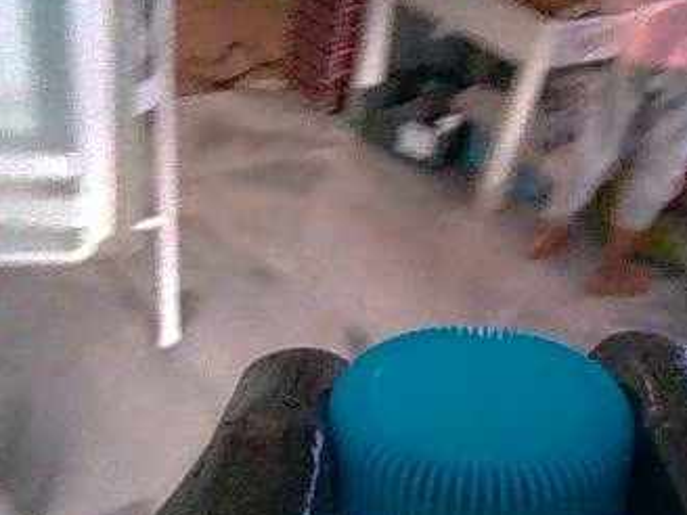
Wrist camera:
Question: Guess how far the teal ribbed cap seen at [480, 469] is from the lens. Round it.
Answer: Around 7 cm.

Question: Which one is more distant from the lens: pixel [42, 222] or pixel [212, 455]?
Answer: Pixel [42, 222] is farther.

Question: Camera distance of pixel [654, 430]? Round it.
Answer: Looks like 7 cm.

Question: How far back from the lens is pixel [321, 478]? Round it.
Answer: 7 cm or so.

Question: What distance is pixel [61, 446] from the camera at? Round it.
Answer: The depth is 103 cm.

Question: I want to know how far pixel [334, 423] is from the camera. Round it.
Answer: Approximately 8 cm.

